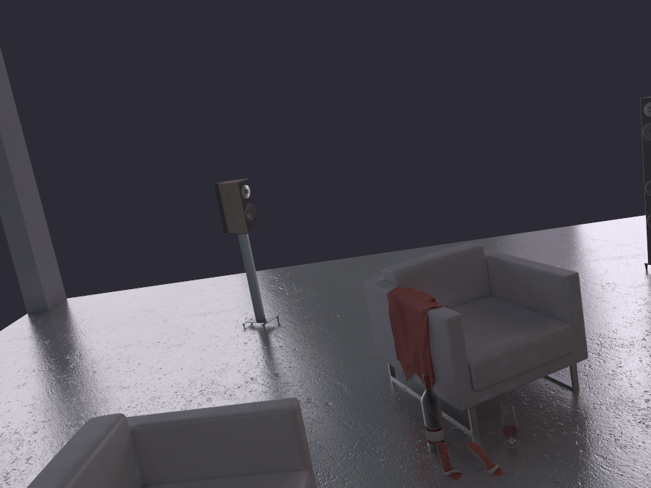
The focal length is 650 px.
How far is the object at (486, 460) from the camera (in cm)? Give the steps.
Edges: (467, 442), (501, 476)
Real span ≈ 24.1 cm
Span in pixels = √((501 − 467)² + (476 − 442)²) = 48 px
Depth = focal length × real span / span in pixels = 650 × 24.1 / 48 = 326.4 cm
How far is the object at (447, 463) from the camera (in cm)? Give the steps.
Edges: (437, 443), (457, 480)
Real span ≈ 21.9 cm
Span in pixels = √((457 − 437)² + (480 − 443)²) = 42 px
Depth = focal length × real span / span in pixels = 650 × 21.9 / 42 = 338.9 cm
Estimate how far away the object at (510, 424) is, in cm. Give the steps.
Edges: (509, 401), (511, 447)
Real span ≈ 25.1 cm
Span in pixels = √((511 − 509)² + (447 − 401)²) = 46 px
Depth = focal length × real span / span in pixels = 650 × 25.1 / 46 = 354.7 cm
